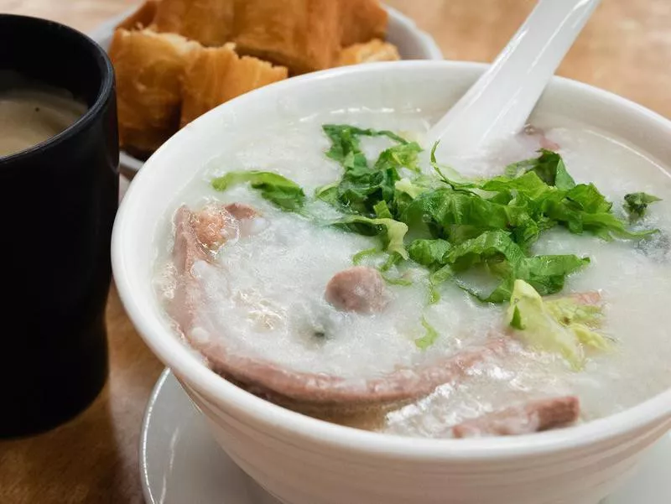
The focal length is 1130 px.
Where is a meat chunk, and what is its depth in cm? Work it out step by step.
Position in the image: (294, 380)
Edges: (171, 307), (455, 382)
Apparent span = sqrt((455 - 171)**2 + (382 - 307)**2) = 294 px
True span ~ 6.3 cm
Distance from the camera = focal length * true span / apparent span = 1130 * 6.3 / 294 = 24.2 cm
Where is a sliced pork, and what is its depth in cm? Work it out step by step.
Position in the image: (522, 419)
Edges: (452, 433), (579, 407)
Apparent span = sqrt((579 - 452)**2 + (433 - 407)**2) = 130 px
True span ~ 2.6 cm
Distance from the camera = focal length * true span / apparent span = 1130 * 2.6 / 130 = 22.6 cm
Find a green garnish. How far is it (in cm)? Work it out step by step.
Position in the image: (467, 228)
Edges: (212, 181), (655, 231)
Apparent span = sqrt((655 - 212)**2 + (231 - 181)**2) = 446 px
True span ~ 11.5 cm
Distance from the camera = focal length * true span / apparent span = 1130 * 11.5 / 446 = 29.1 cm
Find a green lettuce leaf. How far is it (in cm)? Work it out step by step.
Position in the image: (511, 266)
Edges: (445, 257), (588, 262)
Apparent span = sqrt((588 - 445)**2 + (262 - 257)**2) = 143 px
True span ~ 3.5 cm
Distance from the camera = focal length * true span / apparent span = 1130 * 3.5 / 143 = 27.7 cm
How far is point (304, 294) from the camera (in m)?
0.27
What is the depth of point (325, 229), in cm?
29.6
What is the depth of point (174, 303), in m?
0.27
